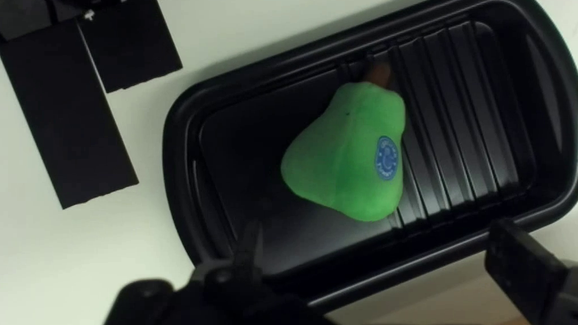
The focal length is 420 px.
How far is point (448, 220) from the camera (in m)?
0.281
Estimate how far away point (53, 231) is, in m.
0.269
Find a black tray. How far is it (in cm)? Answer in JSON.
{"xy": [454, 121], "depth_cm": 27.2}
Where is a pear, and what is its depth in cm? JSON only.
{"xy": [344, 156], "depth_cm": 21.1}
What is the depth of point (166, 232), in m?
0.275
